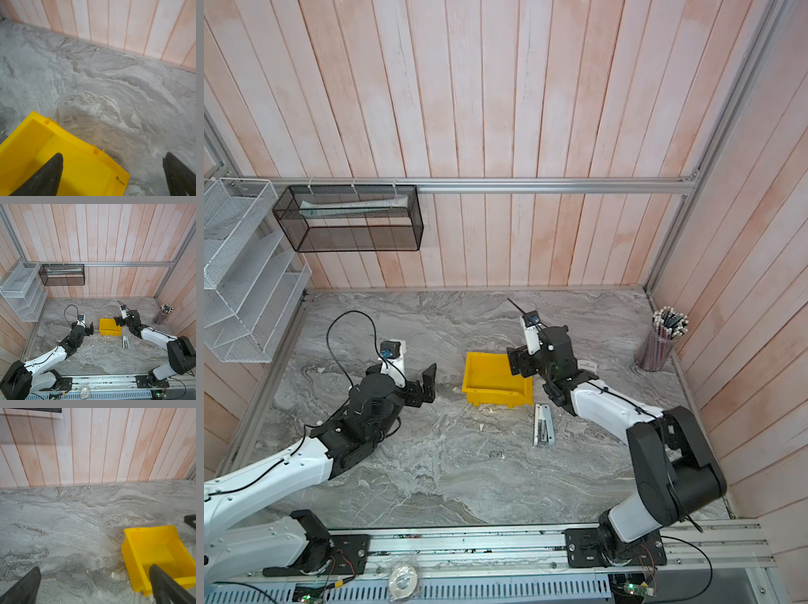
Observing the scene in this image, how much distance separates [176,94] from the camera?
0.273m

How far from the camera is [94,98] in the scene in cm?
29.4

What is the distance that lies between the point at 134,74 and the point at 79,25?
29.7 centimetres

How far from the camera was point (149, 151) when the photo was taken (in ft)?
0.702

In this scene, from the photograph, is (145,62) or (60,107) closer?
(60,107)

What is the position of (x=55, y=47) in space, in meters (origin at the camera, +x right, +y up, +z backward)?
(-0.154, 0.175, -0.426)

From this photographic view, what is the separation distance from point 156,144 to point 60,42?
0.449 metres

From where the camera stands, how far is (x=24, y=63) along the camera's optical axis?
0.390 metres

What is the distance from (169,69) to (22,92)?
429 millimetres

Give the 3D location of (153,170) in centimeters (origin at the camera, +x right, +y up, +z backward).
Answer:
(10.4, -12.6, -19.8)

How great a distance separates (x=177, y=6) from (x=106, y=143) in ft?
1.210

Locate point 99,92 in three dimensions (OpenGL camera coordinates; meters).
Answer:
(0.006, 0.014, -0.301)

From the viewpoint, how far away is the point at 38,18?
1.712ft

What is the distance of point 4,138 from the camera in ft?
0.866

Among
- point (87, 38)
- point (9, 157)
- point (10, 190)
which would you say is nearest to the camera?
point (9, 157)

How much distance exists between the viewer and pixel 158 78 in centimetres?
30.8

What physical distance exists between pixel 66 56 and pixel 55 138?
25.9 cm

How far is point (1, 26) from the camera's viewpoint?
1.764 feet

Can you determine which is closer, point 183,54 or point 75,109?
point 75,109

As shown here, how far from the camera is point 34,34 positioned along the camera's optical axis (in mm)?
484

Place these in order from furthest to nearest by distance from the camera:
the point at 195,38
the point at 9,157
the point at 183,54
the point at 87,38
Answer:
the point at 87,38, the point at 183,54, the point at 195,38, the point at 9,157

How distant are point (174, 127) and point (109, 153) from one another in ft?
0.511
